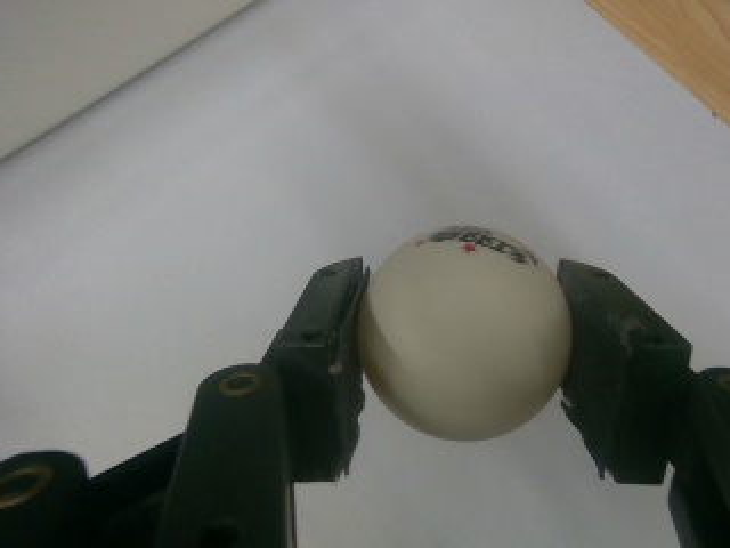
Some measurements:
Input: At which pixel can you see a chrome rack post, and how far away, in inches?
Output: I don't see any chrome rack post in this image.
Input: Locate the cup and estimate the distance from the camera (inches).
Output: I can't spot any cup.
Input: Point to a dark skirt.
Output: No dark skirt in view, so I can't say.
